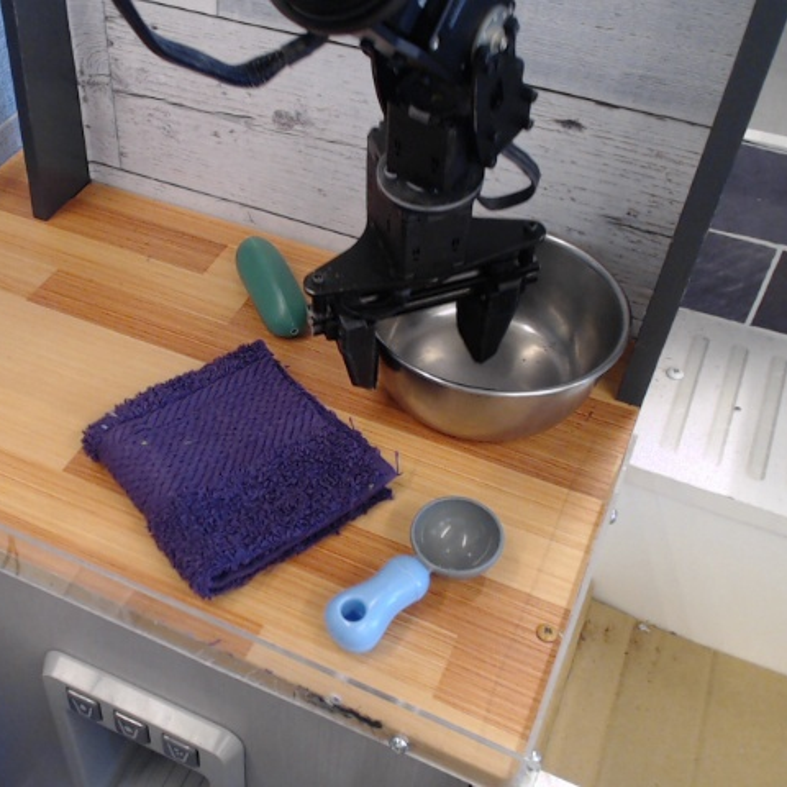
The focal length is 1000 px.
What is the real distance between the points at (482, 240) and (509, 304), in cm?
3.3
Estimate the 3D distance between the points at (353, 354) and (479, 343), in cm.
6.1
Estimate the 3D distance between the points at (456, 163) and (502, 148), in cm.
2.1
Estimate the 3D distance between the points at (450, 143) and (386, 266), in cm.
7.2
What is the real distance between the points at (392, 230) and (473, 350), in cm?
9.0
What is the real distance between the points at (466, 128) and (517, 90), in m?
0.02
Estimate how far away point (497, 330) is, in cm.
44.3
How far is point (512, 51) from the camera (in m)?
0.33
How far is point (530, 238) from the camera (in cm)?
41.4
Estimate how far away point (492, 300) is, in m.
0.42
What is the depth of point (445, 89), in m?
0.35
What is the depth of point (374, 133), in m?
0.39
